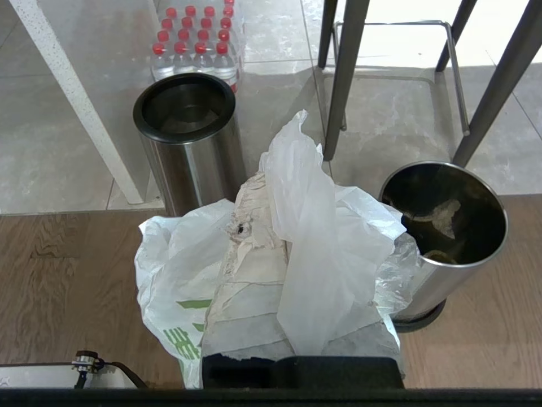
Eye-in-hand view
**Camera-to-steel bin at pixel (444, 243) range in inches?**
28.7 inches.

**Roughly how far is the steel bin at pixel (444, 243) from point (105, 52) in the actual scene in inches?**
31.3 inches.

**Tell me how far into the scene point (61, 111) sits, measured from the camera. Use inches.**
46.0 inches.

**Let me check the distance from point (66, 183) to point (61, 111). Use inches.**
12.9 inches.

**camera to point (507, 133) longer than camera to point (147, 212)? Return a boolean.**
True

